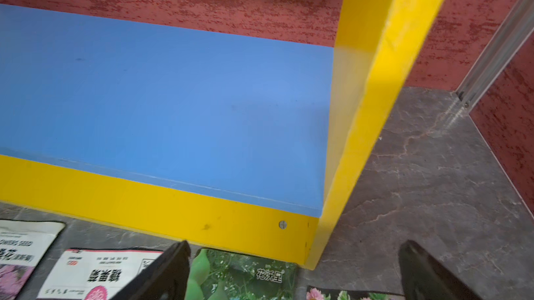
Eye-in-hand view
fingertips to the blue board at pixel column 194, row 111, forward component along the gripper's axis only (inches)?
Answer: 4.5in
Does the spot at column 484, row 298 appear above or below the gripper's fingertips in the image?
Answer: below
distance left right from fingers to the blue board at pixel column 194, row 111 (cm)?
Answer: 8.4cm left
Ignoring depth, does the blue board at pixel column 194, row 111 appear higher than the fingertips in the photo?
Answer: yes
